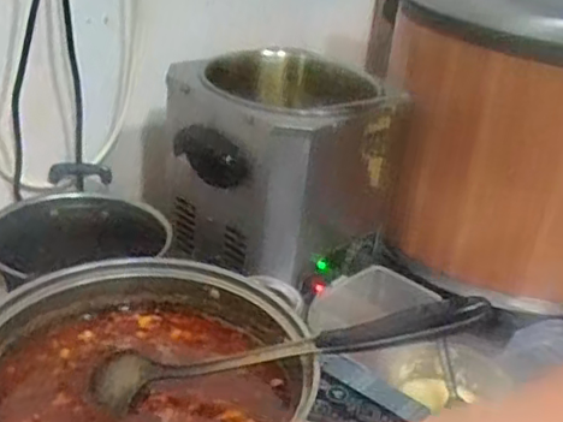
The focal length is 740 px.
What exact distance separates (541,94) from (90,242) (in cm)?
49.0

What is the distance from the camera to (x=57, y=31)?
78.4 centimetres

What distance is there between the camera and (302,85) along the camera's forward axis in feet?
2.829

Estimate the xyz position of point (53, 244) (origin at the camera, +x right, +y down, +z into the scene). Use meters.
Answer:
(-0.244, 0.036, 0.799)

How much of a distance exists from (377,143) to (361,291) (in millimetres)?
154

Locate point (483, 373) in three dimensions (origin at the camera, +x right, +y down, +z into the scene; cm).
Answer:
(19.7, 15.9, 71.6)

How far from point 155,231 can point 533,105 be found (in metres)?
0.413

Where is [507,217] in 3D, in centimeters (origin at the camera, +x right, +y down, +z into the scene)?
(25.0, 0.7, 81.3)

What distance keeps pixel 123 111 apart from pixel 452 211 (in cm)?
41.1

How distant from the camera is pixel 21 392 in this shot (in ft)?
1.681

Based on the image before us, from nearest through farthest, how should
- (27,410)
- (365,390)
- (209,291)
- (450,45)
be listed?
(27,410), (209,291), (365,390), (450,45)

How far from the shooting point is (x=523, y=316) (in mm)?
823

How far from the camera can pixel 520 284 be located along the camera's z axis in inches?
33.98

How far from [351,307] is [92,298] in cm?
28.2

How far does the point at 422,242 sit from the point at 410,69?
199mm

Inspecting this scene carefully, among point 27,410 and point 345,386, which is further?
point 345,386

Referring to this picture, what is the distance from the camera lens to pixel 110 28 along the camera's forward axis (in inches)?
32.96

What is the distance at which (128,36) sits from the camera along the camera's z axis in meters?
0.860

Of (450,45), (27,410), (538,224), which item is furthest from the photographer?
(538,224)

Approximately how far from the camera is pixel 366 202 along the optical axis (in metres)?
0.827

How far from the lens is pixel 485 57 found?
0.708m

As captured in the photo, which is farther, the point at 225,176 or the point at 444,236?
the point at 444,236

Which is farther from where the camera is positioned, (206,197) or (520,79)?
(206,197)
